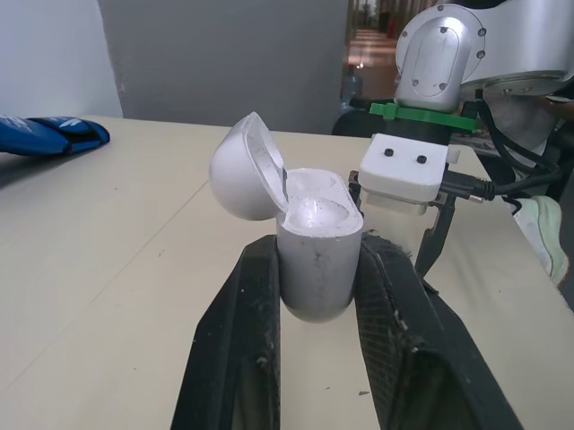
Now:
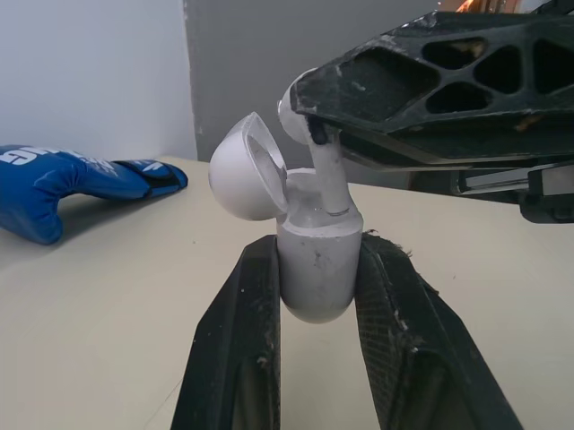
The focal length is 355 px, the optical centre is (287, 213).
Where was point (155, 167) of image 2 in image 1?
[73, 123]
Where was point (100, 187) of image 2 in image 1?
[12, 142]
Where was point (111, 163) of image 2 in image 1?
[24, 120]
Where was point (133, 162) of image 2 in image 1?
[48, 119]
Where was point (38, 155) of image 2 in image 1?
out of view
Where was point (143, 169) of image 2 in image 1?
[59, 125]
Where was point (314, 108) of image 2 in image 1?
moved
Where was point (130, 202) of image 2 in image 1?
[50, 159]
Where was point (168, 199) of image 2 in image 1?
[90, 154]
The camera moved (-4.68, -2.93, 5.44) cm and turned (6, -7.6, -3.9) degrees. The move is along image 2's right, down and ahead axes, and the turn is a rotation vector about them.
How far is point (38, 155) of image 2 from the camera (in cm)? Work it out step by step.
In image 1: out of view, so can't triangulate
Depth ~ 38.1 cm
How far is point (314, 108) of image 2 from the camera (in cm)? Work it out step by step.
In image 1: it moved, so can't triangulate
Depth ~ 6.7 cm
